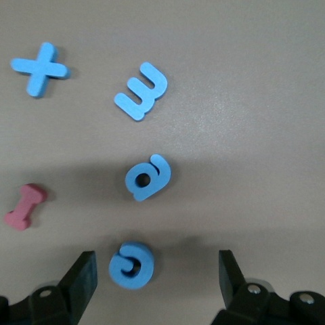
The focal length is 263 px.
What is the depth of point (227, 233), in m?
0.195
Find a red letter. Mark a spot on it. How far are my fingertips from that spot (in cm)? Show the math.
Where the fingertips would meet: pixel (157, 259), depth ≈ 16.4 cm
Red letter: pixel (24, 206), depth ≈ 18.4 cm
Ahead = object depth − fingertip depth = 18.4 − 16.4 = 2.0 cm
Right of the fingertips ≈ -9.6 cm
Down from the fingertips ≈ -2.9 cm
Total distance = √(ahead² + right² + down²) = √(2.0² + (-9.6)² + (-2.9)²) = 10.2 cm
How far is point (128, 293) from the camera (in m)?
0.196
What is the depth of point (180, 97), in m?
0.188
